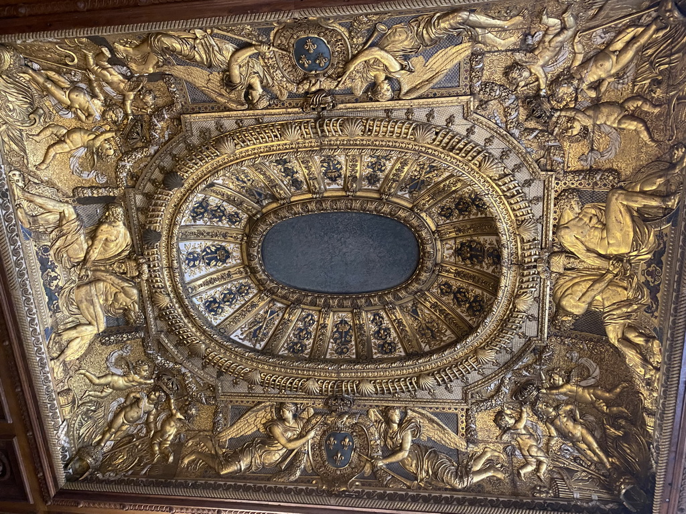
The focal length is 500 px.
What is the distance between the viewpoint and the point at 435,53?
205 inches

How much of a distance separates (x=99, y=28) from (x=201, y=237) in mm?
2846

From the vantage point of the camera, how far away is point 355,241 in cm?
694

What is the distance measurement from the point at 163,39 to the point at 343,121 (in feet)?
6.68

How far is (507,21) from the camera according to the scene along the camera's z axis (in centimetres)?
481

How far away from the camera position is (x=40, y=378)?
6602mm

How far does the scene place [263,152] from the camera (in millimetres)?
5992

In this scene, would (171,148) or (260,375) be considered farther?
(260,375)

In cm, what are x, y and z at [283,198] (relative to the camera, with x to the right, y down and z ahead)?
(-80, -79, 681)

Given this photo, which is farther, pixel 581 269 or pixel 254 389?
pixel 254 389

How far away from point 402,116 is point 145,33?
9.18 feet

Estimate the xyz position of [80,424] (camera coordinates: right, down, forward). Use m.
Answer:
(-3.70, 2.37, 7.11)

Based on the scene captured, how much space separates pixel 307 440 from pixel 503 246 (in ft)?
12.3

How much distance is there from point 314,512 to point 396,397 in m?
1.86

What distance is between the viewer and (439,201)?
663 centimetres

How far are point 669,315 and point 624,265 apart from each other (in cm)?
70

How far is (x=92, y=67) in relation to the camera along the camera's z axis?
5473 mm

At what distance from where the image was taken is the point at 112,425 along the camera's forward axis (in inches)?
286

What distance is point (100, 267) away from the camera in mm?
6645

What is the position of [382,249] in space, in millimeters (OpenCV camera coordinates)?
(544, -98, 6992)

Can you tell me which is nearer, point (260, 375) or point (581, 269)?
point (581, 269)
